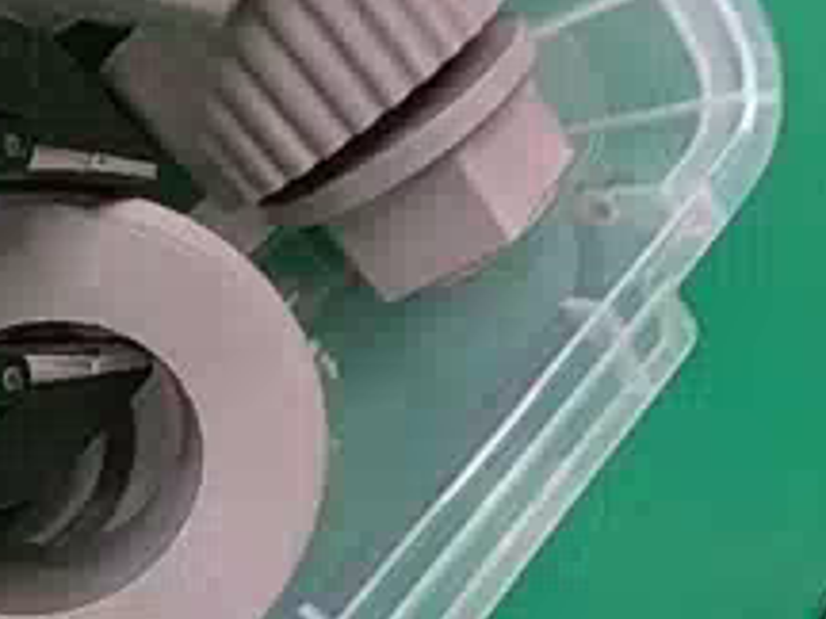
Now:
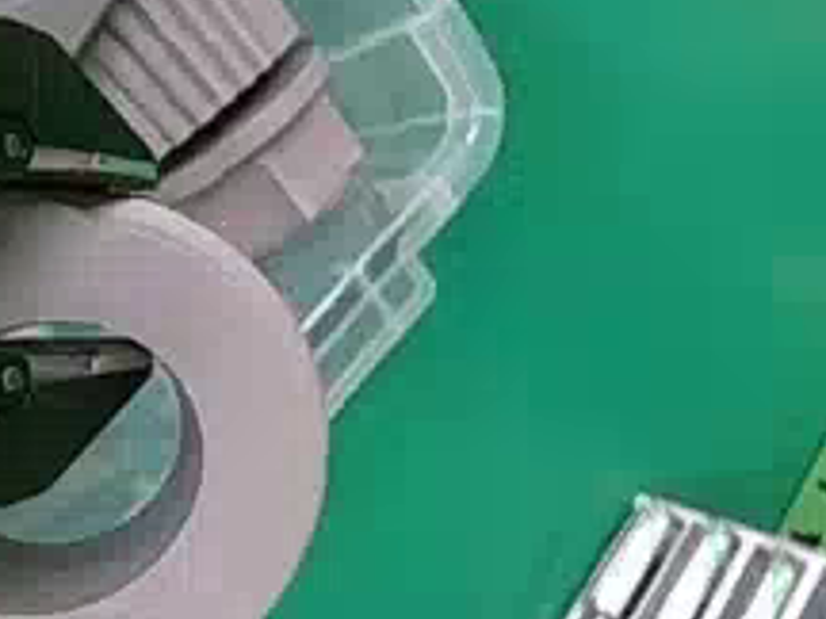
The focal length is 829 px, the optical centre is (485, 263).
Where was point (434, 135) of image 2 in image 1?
[679, 129]
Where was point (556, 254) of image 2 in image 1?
[750, 291]
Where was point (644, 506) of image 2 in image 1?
out of view
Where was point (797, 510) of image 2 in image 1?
out of view
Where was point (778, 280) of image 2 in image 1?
out of view
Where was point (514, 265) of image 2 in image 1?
[703, 304]
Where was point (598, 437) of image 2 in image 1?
[794, 514]
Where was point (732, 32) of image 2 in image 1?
out of view
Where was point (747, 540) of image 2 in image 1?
out of view
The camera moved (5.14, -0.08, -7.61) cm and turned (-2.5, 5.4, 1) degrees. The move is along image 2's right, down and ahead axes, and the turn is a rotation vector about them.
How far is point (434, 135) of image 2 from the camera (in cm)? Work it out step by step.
In image 1: (679, 129)
Lens distortion: small
Corrected for the turn = (679, 129) rotated by (2.5, -5.4, -1) degrees = (597, 92)
Parallax in x = 597 - 434 = 163 px
Pixels from centre = 597 - 485 = 112 px
Depth = (focal length * move right - pixels from centre * move ahead) / parallax = (829 * 5.14 - 112 * (-7.61)) / 163 = (4261.06 - (-852.32)) / 163 = 5113.38 / 163 = 31.4 cm
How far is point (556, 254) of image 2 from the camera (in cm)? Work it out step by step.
In image 1: (750, 291)
Lens distortion: small
Corrected for the turn = (750, 291) rotated by (2.5, -5.4, -1) degrees = (666, 251)
Parallax in x = 666 - 556 = 110 px
Pixels from centre = 666 - 485 = 181 px
Depth = (focal length * move right - pixels from centre * move ahead) / parallax = (829 * 5.14 - 181 * (-7.61)) / 110 = (4261.06 - (-1377.41)) / 110 = 5638.47 / 110 = 51.3 cm
